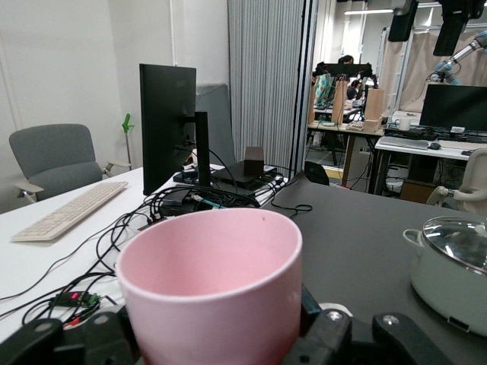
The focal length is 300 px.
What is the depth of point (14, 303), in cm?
59.6
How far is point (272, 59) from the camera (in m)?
2.36
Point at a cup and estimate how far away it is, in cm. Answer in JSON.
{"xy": [209, 282], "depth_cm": 13.9}
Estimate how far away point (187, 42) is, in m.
2.09
